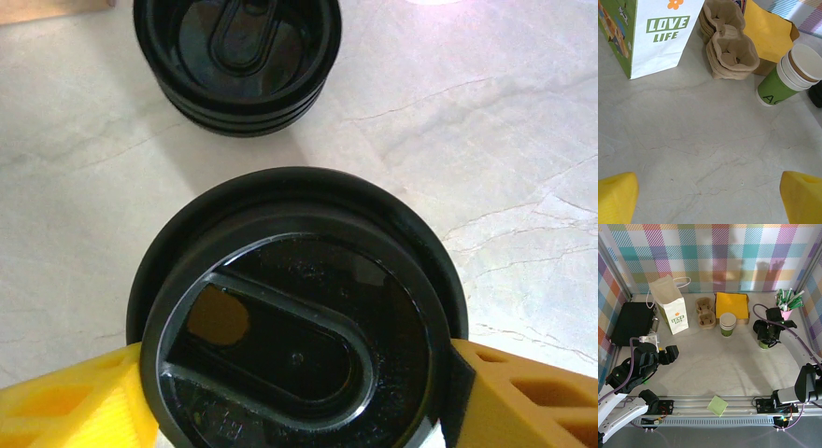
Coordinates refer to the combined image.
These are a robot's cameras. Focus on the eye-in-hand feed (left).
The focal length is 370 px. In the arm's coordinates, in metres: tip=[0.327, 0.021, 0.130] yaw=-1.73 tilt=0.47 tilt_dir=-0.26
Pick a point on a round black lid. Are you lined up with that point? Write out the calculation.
Round black lid: pixel (294, 318)
Where the gripper would land: (300, 363)
Error right in the image ≈ -0.002 m
Error up in the image ≈ 0.014 m
Image right, in the arm's axes = (cos(yaw), sin(yaw)) = (cos(-1.73), sin(-1.73)) = (-0.159, -0.987)
Image up, in the arm's axes = (-sin(yaw), cos(yaw)) = (0.987, -0.159)
Move = error right * image right + error up * image up = -0.002 * (-0.159, -0.987) + 0.014 * (0.987, -0.159) = (0.014, 0.000) m
New position = tip + move = (0.327, 0.021) + (0.014, 0.000) = (0.341, 0.021) m
Length of the move = sqrt(0.014^2 + 0.000^2) = 0.014 m
Lined up (within 0.02 m)? 0.014 < 0.02, so yes
